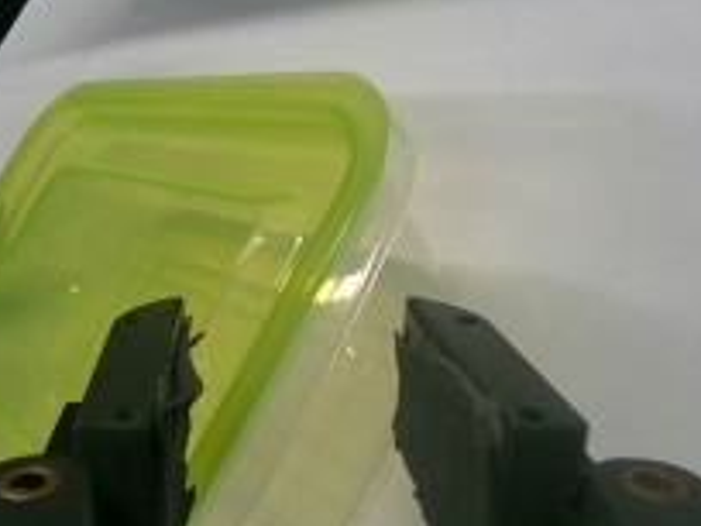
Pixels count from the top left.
<question>Which sits in front relative to the camera, the spot at pixel x=94, y=108 or the spot at pixel x=424, y=232? Answer in JSON.</question>
<answer>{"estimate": "spot at pixel x=424, y=232"}</answer>
<question>What's the camera depth reading for the spot at pixel x=276, y=383? [inches] Answer in JSON.</question>
<answer>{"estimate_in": 4}</answer>
<question>Determine the distance from the spot at pixel x=565, y=472 to the spot at pixel x=94, y=108. [inches] Answer in JSON.</question>
<answer>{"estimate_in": 7}</answer>
<question>How far away does the spot at pixel x=128, y=166 sit from the point where this was shot? [inches] Answer in JSON.</question>
<answer>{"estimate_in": 8}</answer>
<question>The spot at pixel x=451, y=101 or the spot at pixel x=159, y=355, farther from camera? Answer in JSON.</question>
<answer>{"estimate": "spot at pixel x=451, y=101"}</answer>
